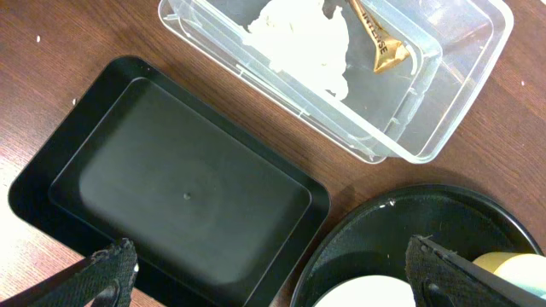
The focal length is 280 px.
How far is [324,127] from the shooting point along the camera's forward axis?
0.34 meters

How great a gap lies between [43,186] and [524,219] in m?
0.60

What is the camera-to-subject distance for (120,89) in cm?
30.3

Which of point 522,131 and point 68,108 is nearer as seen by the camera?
point 68,108

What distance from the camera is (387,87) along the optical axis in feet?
1.17

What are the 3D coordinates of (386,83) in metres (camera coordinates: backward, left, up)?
(-0.357, -0.145, 0.091)

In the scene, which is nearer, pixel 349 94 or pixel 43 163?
pixel 43 163

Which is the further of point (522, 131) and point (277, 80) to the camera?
point (522, 131)

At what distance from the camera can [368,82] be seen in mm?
353

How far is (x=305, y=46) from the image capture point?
0.31m

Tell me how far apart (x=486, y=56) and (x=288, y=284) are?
320 mm

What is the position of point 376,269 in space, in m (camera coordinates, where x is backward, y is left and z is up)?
(-0.344, -0.128, -0.143)

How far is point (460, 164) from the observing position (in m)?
0.37

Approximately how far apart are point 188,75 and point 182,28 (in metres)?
0.05

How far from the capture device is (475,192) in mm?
353

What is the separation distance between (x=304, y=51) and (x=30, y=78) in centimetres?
29.9

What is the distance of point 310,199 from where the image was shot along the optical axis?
33.1 centimetres
